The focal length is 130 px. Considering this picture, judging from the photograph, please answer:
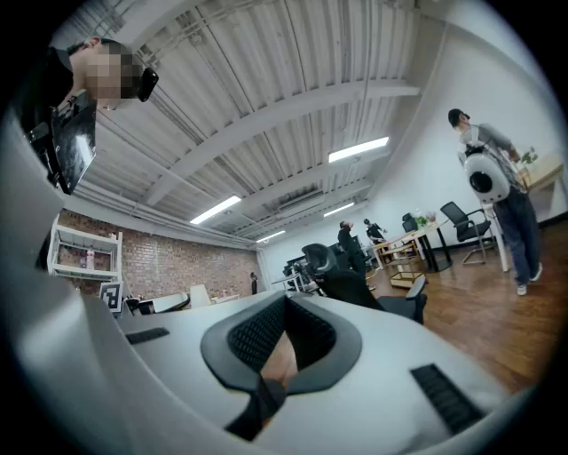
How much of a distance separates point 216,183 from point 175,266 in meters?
1.998

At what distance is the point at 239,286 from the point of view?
3.963 meters

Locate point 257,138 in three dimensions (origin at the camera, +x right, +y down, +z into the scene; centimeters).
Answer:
(-43.0, -131.8, 184.0)

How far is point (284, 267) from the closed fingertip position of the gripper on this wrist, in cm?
487.7

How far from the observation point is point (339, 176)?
10.737 feet

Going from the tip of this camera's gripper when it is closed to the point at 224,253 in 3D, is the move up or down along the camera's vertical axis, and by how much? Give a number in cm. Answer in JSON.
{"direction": "down", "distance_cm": 91.7}

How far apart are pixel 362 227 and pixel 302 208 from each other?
7.373ft

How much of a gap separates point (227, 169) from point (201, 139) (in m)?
0.732

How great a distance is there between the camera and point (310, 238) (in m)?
4.625

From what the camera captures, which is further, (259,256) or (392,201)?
(259,256)

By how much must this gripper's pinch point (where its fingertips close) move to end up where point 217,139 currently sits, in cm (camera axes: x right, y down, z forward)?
(-92.2, -121.0, 143.2)

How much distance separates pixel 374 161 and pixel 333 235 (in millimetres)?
2624

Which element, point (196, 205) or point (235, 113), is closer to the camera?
point (235, 113)

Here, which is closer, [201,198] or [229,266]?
[201,198]

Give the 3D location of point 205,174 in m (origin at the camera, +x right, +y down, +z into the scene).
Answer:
(-1.449, -0.882, 2.125)

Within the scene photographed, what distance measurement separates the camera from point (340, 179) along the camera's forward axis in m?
3.450

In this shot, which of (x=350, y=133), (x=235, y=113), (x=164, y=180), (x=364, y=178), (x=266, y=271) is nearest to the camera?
(x=235, y=113)

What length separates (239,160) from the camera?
6.960 feet

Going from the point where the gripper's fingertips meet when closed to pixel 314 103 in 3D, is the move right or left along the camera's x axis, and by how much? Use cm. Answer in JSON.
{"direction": "right", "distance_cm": 35.8}

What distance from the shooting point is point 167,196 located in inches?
85.10

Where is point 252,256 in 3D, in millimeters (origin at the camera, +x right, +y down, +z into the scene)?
(-1413, 1403, 5508)

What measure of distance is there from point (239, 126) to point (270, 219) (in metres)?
3.218

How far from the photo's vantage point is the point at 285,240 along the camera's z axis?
4.880 metres

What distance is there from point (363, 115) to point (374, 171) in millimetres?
1808

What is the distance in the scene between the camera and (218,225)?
151.43 inches

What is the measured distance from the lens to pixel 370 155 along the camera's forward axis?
2.449 m

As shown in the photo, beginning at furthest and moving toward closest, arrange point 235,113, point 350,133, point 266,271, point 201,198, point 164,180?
point 266,271 > point 201,198 > point 350,133 > point 164,180 > point 235,113
